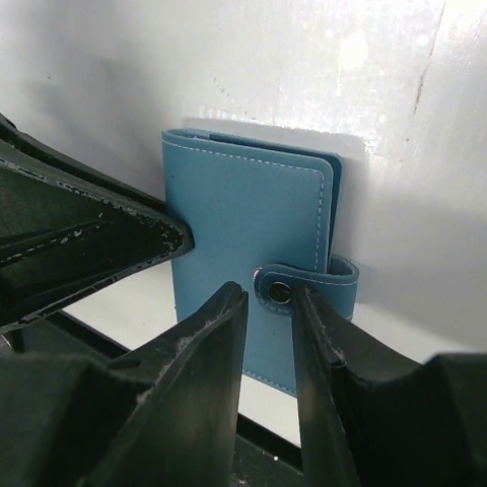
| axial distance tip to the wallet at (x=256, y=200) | 2.5cm. |
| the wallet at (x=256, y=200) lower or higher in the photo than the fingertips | Higher. |
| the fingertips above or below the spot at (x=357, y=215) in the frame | Below. |
